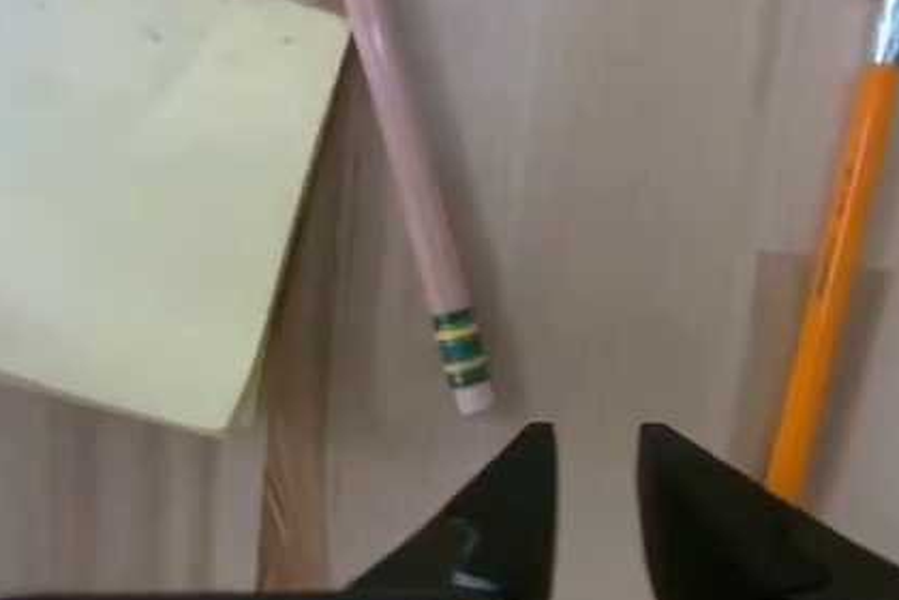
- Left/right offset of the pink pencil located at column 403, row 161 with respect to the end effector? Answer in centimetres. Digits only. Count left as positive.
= 3.7
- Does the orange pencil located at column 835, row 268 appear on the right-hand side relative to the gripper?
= Yes.
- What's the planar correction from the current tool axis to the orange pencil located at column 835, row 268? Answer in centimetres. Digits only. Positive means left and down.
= (-4.9, -2.0)
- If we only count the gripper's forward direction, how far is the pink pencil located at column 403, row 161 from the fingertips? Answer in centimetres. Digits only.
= 3.6
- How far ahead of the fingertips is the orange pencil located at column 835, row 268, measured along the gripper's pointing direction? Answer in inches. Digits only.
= 1.6
